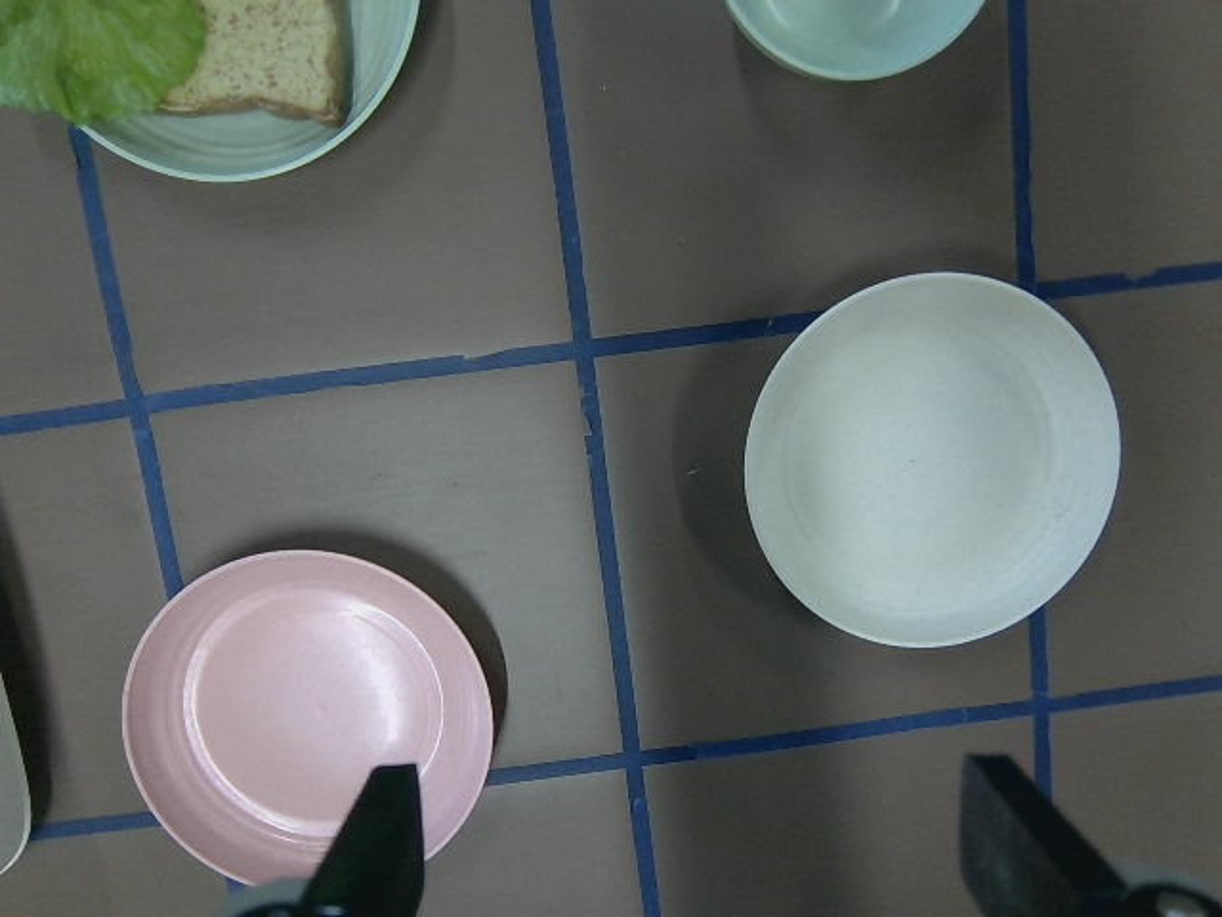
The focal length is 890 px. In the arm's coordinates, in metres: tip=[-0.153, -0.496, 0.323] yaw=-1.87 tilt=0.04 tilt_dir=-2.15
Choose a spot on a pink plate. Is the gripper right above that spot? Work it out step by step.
Pink plate: at (298, 669)
Spot straight below the gripper: (621, 490)
Gap right in the image ≈ -0.185 m
Gap up in the image ≈ -0.099 m
Image right, in the arm's axes = (cos(yaw), sin(yaw)) = (cos(-1.87), sin(-1.87)) = (-0.295, -0.956)
Image up, in the arm's axes = (-sin(yaw), cos(yaw)) = (0.956, -0.295)
Move = gap right × image right + gap up × image up = -0.185 × (-0.295, -0.956) + (-0.099) × (0.956, -0.295) = (-0.040, 0.206) m
Target = tip + move = (-0.153, -0.496) + (-0.040, 0.206) = (-0.193, -0.290) m
Length of the move = √((-0.040)² + 0.206²) = 0.210 m
Lined up (within 0.02 m)? 0.210 ≥ 0.02, so no
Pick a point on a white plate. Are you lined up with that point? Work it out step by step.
White plate: at (936, 430)
Spot straight below the gripper: (621, 490)
Gap right in the image ≈ 0.174 m
Gap up in the image ≈ 0.031 m
Image right, in the arm's axes = (cos(yaw), sin(yaw)) = (cos(-1.87), sin(-1.87)) = (-0.295, -0.956)
Image up, in the arm's axes = (-sin(yaw), cos(yaw)) = (0.956, -0.295)
Move = gap right × image right + gap up × image up = 0.174 × (-0.295, -0.956) + 0.031 × (0.956, -0.295) = (-0.022, -0.175) m
Target = tip + move = (-0.153, -0.496) + (-0.022, -0.175) = (-0.175, -0.671) m
Length of the move = √((-0.022)² + (-0.175)²) = 0.176 m
Lined up (within 0.02 m)? 0.176 ≥ 0.02, so no
